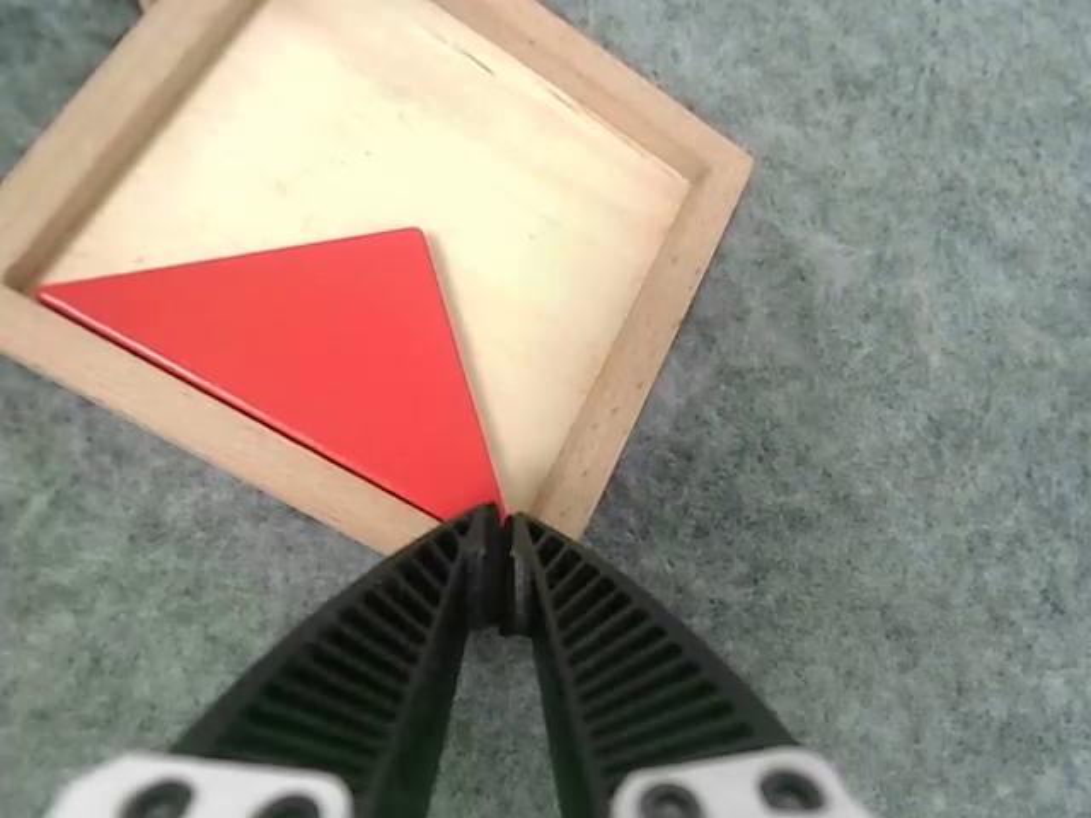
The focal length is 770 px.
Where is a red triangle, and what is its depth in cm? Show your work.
Position in the image: (307, 358)
Edge pixels: (258, 420), (359, 236)
Size in the image = sqrt((359 - 258)^2 + (420 - 236)^2) = 210 px
Actual size: about 4.1 cm
Depth = focal length * actual size / size in the image = 770 * 4.1 / 210 = 15.0 cm
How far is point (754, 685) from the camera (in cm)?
17.1
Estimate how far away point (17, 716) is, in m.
0.13
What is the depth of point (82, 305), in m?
0.14
